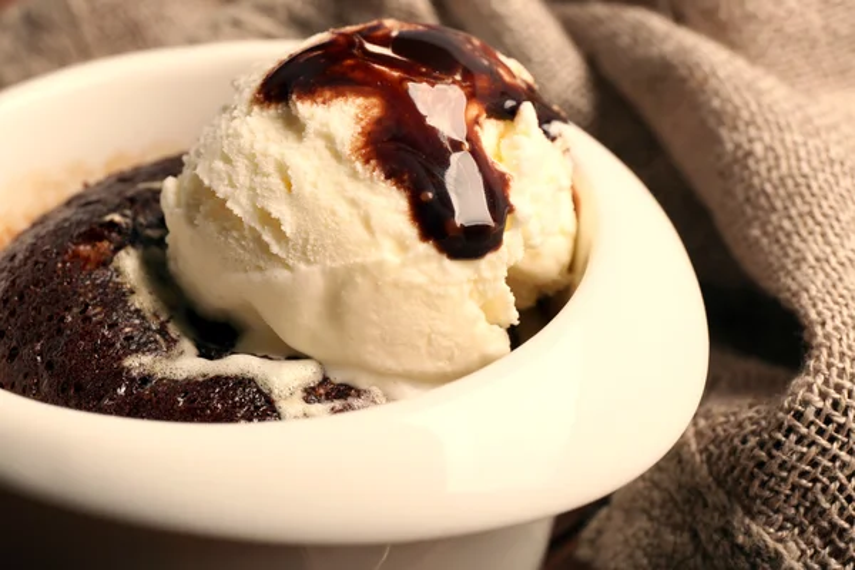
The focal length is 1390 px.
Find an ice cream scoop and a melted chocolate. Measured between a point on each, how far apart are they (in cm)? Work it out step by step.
Ice cream scoop: pixel (376, 205), depth: about 17.3 cm
Melted chocolate: pixel (422, 120), depth: about 17.6 cm
Offset in the image plane: about 1.2 cm
Depth offset = 17.6 - 17.3 = 0.3 cm
Distance = sqrt(offset in the image plane^2 + depth offset^2) = sqrt(1.2^2 + 0.3^2) = 1.2 cm
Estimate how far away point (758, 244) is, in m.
0.211
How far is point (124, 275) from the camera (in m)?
0.188
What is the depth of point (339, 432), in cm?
15.2
